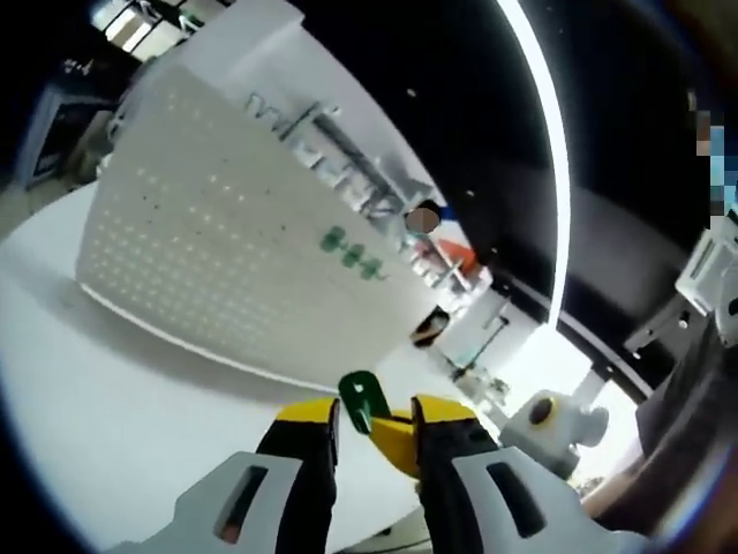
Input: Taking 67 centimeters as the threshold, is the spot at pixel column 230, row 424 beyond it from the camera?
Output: no
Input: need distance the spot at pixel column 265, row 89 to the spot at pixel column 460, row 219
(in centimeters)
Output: 353.9 centimeters
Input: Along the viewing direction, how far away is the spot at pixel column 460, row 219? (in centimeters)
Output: 394.7 centimeters
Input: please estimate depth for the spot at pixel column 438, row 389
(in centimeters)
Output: 135.0 centimeters
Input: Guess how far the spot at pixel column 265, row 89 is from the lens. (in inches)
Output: 71.4 inches
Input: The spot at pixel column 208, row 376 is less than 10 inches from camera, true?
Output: no
